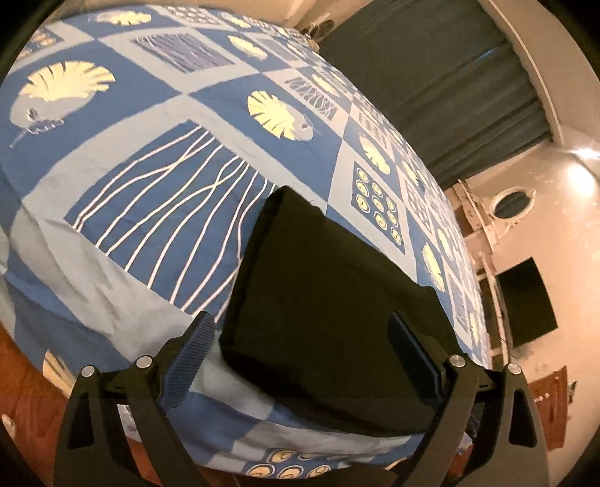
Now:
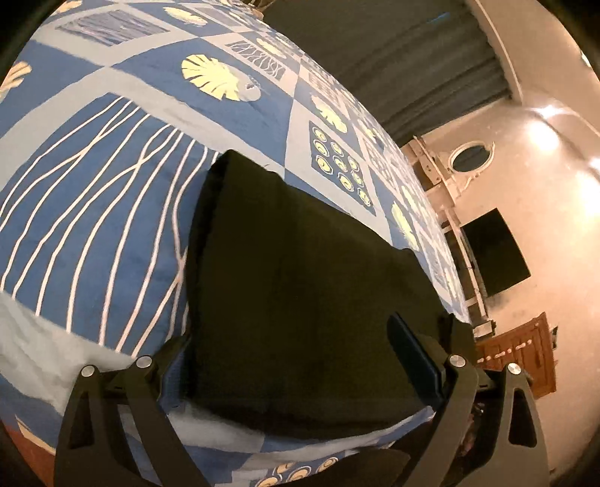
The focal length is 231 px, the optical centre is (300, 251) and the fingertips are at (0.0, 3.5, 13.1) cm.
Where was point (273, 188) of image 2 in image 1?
[315, 219]
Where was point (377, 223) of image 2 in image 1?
[404, 260]
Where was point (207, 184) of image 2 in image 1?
[265, 209]
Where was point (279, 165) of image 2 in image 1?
[323, 201]
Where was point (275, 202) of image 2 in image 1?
[318, 232]
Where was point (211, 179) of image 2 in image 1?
[268, 205]
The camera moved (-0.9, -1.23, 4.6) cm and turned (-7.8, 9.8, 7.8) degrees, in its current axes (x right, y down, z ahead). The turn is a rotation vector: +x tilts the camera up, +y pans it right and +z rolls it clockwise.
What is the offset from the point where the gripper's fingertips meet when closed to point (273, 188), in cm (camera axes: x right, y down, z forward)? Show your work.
Same point in image 1: (315, 219)
Lens distortion: small
With the camera's turn undone = (315, 219) rotated by (7.8, -9.8, -7.8) degrees = (268, 187)
Disparity in x = 268 − 273 = -5 px, too small to triangulate
Depth by eye ≈ 13.9 cm
Right of the camera = (x − centre x) × depth / focal length = (273 − 300) × 13.9 / 231 = -1.6 cm
Down from the camera = (y − centre y) × depth / focal length = (188 − 251) × 13.9 / 231 = -3.8 cm
Offset = (right, down, depth) − fingertips = (-1.6, -3.8, 13.9) − (0.0, 3.5, 13.1) = (-1.6, -7.3, 0.8) cm
Between the fingers? no
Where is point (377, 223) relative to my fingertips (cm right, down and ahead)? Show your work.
Same point in image 1: (404, 260)
Lens distortion: too large to triangulate
Depth by eye ≈ 35.5 cm
Right of the camera ≈ 12.4 cm
Down from the camera ≈ -4.5 cm
Offset = (right, down, depth) − fingertips = (12.4, -4.5, 35.5) − (0.0, 3.5, 13.1) = (12.4, -8.0, 22.4) cm
Between the fingers? no
